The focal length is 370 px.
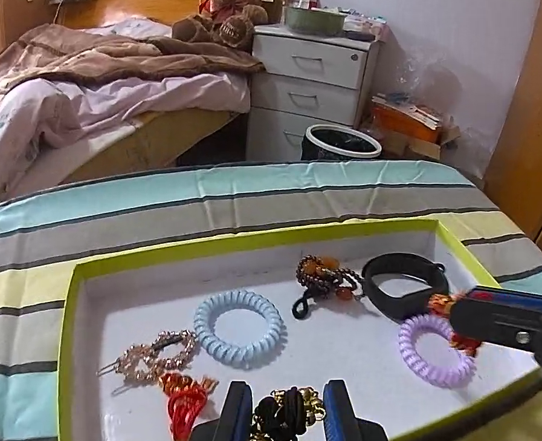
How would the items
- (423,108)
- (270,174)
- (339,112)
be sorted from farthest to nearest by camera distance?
(423,108)
(339,112)
(270,174)

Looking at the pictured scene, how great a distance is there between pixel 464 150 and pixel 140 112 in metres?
1.376

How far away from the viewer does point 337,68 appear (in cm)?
115.4

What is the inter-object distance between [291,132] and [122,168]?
0.680 m

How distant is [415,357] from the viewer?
0.201m

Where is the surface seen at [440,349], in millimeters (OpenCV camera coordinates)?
(112, 81, 215)

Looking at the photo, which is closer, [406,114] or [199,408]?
[199,408]

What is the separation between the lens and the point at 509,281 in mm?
283

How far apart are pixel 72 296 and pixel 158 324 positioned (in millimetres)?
57

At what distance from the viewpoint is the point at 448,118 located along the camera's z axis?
58.92 inches

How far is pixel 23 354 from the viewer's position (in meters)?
0.185

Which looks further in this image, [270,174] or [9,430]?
[270,174]

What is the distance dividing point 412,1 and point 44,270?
5.381 ft

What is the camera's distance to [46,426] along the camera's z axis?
0.150 m

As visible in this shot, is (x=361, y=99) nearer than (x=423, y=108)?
Yes

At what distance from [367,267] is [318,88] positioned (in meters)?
1.085

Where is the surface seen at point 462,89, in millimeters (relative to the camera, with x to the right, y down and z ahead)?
(815, -617, 1413)

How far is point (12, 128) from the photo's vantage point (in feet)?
1.713

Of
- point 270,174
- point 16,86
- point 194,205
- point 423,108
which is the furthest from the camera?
point 423,108

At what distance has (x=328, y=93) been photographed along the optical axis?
121.8cm

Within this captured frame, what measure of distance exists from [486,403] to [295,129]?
1.237 m

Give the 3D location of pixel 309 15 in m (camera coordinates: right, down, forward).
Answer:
(0.117, -0.699, 1.111)

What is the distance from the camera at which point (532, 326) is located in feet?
0.374
